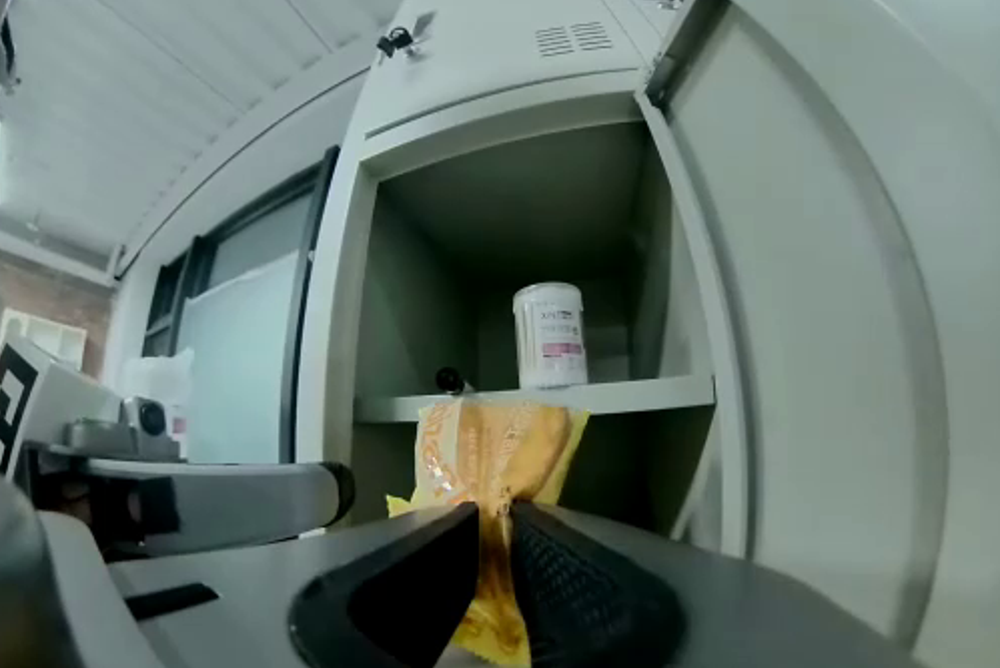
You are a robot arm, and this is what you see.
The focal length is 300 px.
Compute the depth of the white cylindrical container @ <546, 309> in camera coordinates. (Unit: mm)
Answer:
216 millimetres
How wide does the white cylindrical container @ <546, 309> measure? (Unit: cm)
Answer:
4.7 centimetres
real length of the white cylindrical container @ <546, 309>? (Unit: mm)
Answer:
75 millimetres
